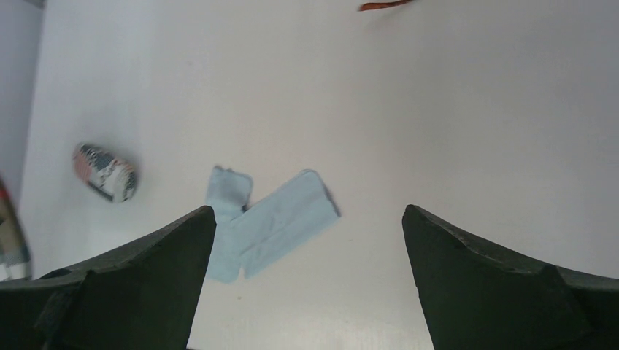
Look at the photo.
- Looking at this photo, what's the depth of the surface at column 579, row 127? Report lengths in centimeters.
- 23.8 cm.
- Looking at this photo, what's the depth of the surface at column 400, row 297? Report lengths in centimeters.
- 28.1 cm.
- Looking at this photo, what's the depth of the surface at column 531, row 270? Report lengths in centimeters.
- 7.4 cm.
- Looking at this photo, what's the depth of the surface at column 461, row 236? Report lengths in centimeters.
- 10.2 cm.
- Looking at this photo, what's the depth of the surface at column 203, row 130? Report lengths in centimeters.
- 42.3 cm.
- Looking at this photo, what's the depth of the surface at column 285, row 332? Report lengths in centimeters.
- 32.9 cm.
